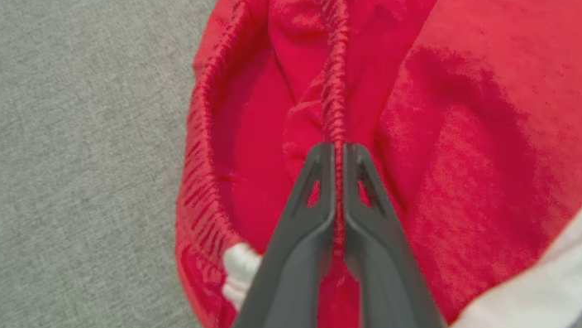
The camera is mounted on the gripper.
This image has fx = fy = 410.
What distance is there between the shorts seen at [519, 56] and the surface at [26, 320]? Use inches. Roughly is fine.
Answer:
6in.
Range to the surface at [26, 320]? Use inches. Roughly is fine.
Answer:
5in.
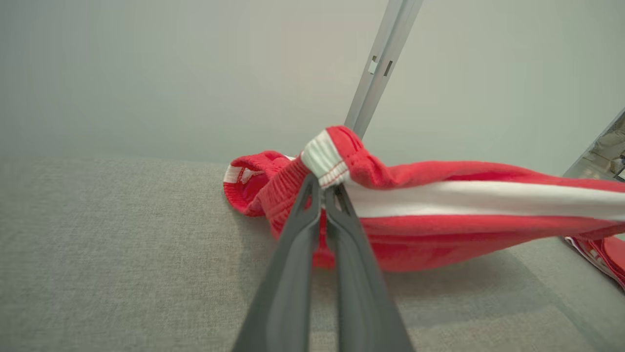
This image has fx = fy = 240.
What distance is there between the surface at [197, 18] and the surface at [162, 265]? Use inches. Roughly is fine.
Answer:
17in.
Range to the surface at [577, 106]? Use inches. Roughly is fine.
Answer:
29in.
